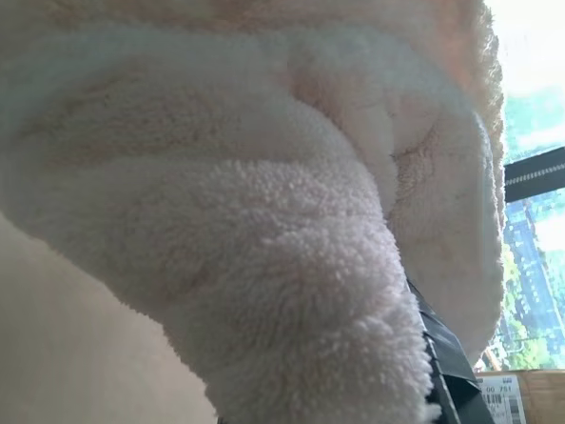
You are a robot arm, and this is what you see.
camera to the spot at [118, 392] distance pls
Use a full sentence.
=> Looking through the camera, the spot at [118, 392] is about 15.0 centimeters away.
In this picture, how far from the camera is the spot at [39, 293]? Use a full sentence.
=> Along the camera's viewing axis, the spot at [39, 293] is 13.5 centimeters out.
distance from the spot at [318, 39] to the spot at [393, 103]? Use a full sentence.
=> From the spot at [318, 39] to the spot at [393, 103] it is 2.2 centimeters.
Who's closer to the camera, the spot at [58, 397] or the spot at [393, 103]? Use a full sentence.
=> Measured from the camera, the closer of the spot at [58, 397] and the spot at [393, 103] is the spot at [393, 103].
